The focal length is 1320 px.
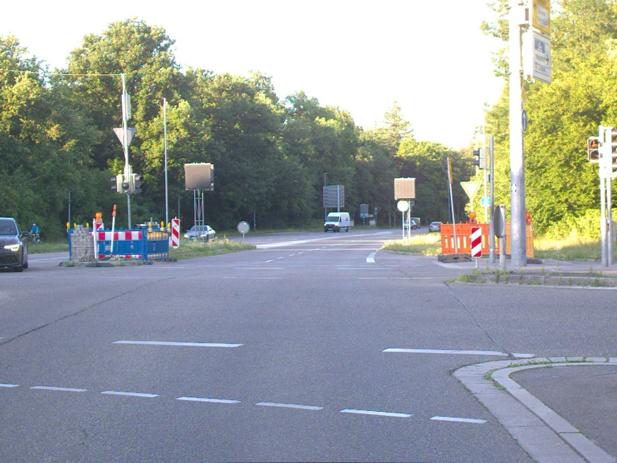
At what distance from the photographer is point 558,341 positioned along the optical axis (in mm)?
14152

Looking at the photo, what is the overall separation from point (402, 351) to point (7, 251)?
22396mm

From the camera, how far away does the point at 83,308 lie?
762 inches

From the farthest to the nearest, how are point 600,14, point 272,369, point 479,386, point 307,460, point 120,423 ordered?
point 600,14 → point 272,369 → point 479,386 → point 120,423 → point 307,460

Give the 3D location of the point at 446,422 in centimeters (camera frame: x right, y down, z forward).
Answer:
(95, 131, 913)

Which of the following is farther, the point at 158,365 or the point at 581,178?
the point at 581,178

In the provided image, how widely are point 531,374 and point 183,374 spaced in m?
3.08

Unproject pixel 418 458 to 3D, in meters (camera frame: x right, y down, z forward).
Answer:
(0.66, 1.35, 7.92)

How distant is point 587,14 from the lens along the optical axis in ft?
254

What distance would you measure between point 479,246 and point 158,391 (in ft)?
75.2

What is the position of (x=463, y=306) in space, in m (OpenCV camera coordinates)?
(2.15, 1.03, 18.30)

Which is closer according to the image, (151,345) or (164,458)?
(164,458)

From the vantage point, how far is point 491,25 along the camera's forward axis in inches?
3111

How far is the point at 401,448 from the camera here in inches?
323

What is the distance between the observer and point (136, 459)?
26.1ft

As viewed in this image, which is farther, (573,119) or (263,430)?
(573,119)

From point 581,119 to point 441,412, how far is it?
52.5 meters

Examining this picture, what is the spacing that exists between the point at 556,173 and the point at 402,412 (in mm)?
52397

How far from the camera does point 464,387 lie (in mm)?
10842

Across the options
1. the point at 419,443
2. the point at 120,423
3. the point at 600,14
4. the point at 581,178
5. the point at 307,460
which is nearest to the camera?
the point at 307,460

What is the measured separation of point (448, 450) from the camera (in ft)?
27.1

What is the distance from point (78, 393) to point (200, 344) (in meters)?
3.67

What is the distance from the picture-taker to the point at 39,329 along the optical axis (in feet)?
53.1
